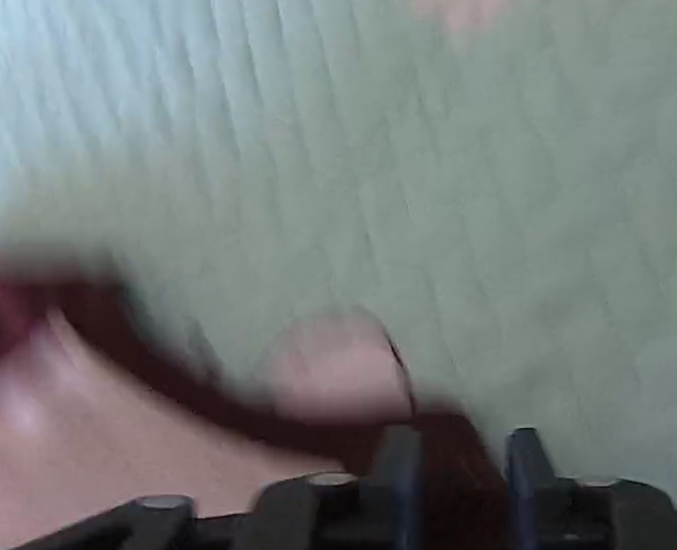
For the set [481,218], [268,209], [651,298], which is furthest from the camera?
[268,209]

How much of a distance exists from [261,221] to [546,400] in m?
0.121

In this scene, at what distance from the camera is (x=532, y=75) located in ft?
0.727

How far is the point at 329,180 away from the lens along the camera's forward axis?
9.98 inches

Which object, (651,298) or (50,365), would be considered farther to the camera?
(50,365)

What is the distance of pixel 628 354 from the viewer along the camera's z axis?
180 millimetres

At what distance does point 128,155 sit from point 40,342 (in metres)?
0.087

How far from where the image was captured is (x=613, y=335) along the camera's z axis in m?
0.184

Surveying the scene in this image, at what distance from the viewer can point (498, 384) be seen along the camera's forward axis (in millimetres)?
198

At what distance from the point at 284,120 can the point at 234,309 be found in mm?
70

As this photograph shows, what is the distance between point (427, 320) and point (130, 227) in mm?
146

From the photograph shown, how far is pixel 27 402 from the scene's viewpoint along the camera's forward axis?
11.81 inches

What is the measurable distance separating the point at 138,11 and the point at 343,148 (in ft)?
0.567

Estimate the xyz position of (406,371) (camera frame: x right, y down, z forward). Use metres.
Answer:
(0.019, 0.027, 0.215)

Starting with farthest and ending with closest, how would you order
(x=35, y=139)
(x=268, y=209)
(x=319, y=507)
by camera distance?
1. (x=35, y=139)
2. (x=268, y=209)
3. (x=319, y=507)

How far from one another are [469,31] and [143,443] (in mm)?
176

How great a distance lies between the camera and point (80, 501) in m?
0.259

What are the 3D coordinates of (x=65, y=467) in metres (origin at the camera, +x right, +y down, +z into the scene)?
(-0.104, 0.071, 0.272)

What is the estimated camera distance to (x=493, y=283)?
0.683 ft

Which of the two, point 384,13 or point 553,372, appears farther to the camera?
point 384,13

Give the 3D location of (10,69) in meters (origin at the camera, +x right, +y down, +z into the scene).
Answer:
(-0.204, -0.122, 0.433)

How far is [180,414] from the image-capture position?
0.255 m
